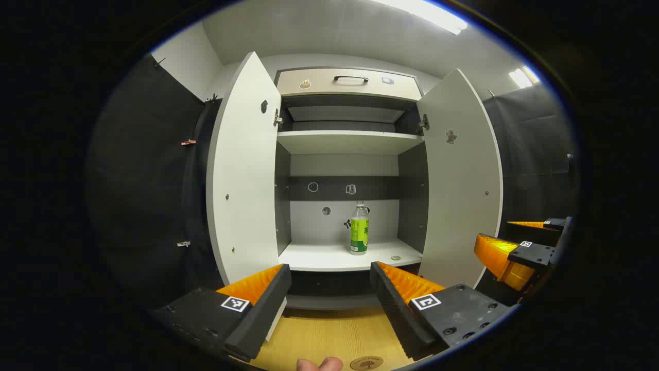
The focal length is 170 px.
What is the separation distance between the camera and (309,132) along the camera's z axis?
463mm

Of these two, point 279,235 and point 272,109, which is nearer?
point 272,109

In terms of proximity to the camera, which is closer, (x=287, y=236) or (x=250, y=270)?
(x=250, y=270)

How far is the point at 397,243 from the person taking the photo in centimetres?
62.3

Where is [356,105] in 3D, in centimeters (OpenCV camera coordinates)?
(9.8, -34.3, 52.6)

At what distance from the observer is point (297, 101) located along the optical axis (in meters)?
0.49

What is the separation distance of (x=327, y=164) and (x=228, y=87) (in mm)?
541

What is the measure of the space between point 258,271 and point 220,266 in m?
0.15

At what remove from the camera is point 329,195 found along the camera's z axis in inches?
27.63

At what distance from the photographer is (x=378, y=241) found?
0.68 meters

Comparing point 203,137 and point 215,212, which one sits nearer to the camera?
point 215,212

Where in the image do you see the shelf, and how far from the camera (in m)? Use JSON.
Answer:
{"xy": [319, 257], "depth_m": 0.529}

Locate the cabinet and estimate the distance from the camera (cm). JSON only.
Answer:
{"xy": [347, 141], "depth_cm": 53.3}

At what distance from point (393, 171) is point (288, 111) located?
21.17 inches

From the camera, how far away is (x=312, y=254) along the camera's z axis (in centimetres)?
55.9

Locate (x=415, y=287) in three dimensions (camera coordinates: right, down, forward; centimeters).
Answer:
(6.5, 8.4, 8.9)

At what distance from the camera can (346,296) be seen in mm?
504

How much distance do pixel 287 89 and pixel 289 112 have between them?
15.0 cm

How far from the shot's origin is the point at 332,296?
0.50 metres
